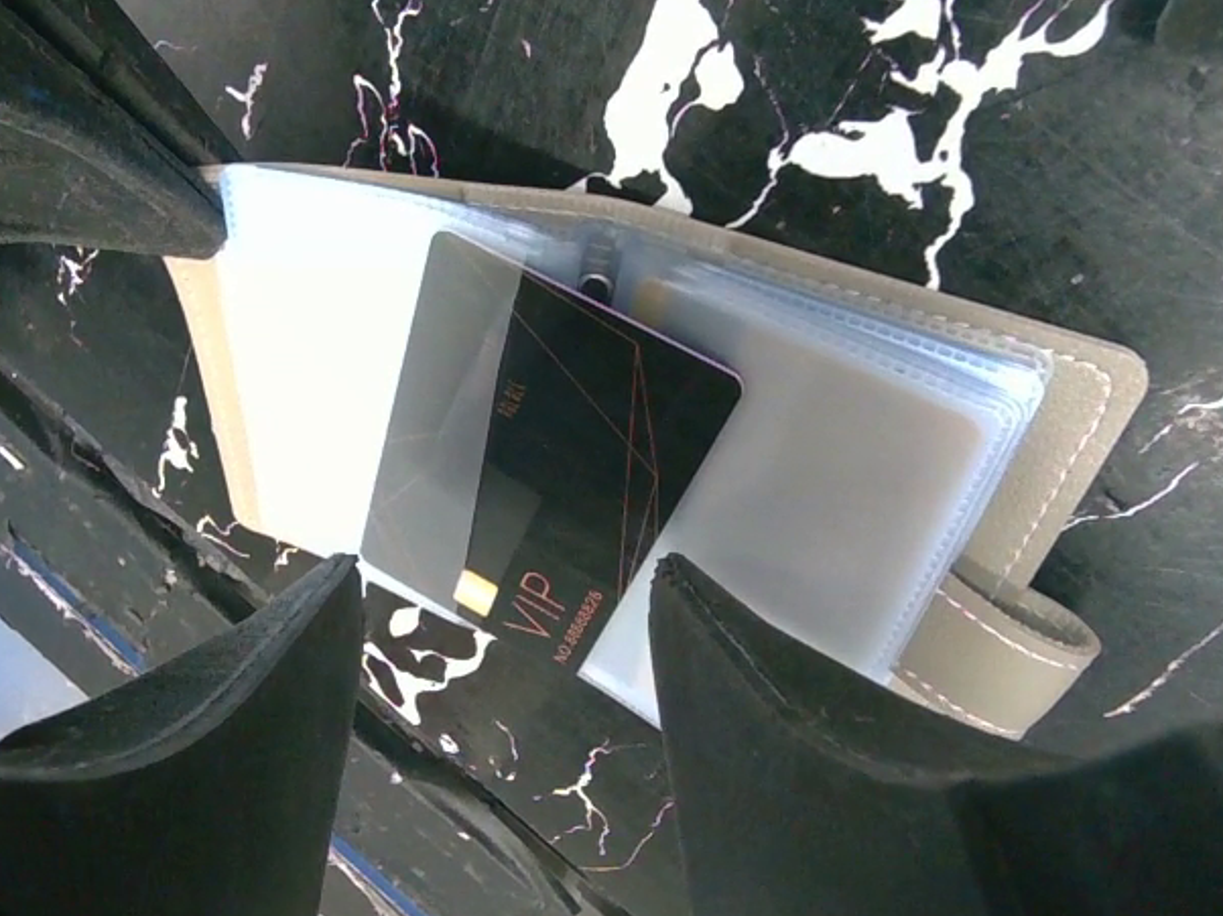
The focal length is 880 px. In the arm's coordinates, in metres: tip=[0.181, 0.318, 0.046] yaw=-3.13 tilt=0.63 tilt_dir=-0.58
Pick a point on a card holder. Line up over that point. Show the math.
Card holder: at (1055, 468)
Where the gripper would land: (553, 517)
Offset right in the image ≈ 0.073 m
Offset up in the image ≈ 0.028 m
Image right, in the arm's axes = (cos(yaw), sin(yaw)) = (cos(-3.13), sin(-3.13)) = (-1.000, -0.012)
Image up, in the arm's axes = (-sin(yaw), cos(yaw)) = (0.012, -1.000)
Move = offset right × image right + offset up × image up = 0.073 × (-1.000, -0.012) + 0.028 × (0.012, -1.000) = (-0.073, -0.029) m
Goal = tip + move = (0.181, 0.318) + (-0.073, -0.029) = (0.108, 0.289) m
Distance to move = √((-0.073)² + (-0.029)²) = 0.079 m
Lined up already (within 0.02 m)? 0.079 ≥ 0.02, so no
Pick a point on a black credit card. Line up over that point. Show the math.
Black credit card: at (588, 468)
Where the gripper would land: (553, 517)
Offset right in the image ≈ 0.006 m
Offset up in the image ≈ 0.013 m
Image right, in the arm's axes = (cos(yaw), sin(yaw)) = (cos(-3.13), sin(-3.13)) = (-1.000, -0.012)
Image up, in the arm's axes = (-sin(yaw), cos(yaw)) = (0.012, -1.000)
Move = offset right × image right + offset up × image up = 0.006 × (-1.000, -0.012) + 0.013 × (0.012, -1.000) = (-0.006, -0.013) m
Goal = tip + move = (0.181, 0.318) + (-0.006, -0.013) = (0.175, 0.305) m
Distance to move = √((-0.006)² + (-0.013)²) = 0.014 m
Lined up already (within 0.02 m)? 0.014 < 0.02, so yes
